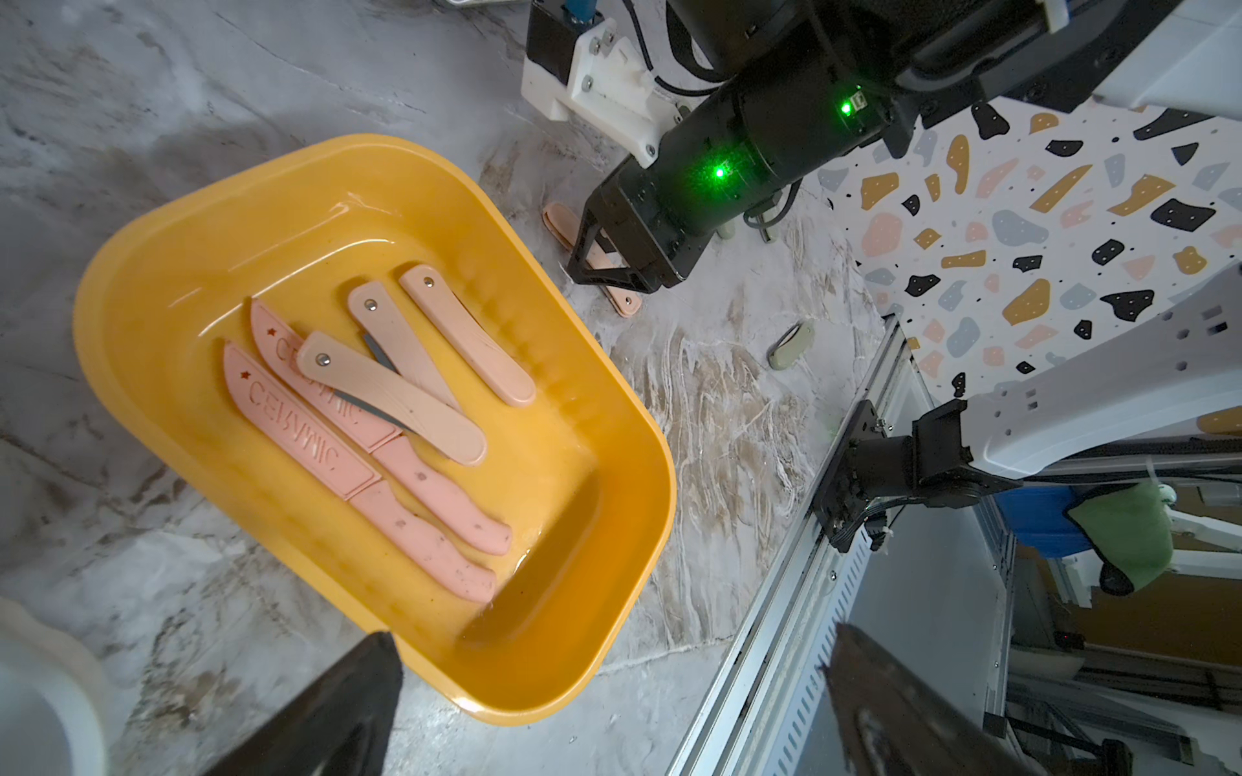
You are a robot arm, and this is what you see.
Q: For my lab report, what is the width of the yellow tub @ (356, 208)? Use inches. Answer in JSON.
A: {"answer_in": 6.4}
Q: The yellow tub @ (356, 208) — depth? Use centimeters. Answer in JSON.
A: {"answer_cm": 21.8}
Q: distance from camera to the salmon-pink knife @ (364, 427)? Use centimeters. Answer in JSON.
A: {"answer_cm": 22.1}
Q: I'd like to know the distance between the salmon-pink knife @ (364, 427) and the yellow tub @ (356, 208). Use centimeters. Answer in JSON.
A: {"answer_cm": 10.3}
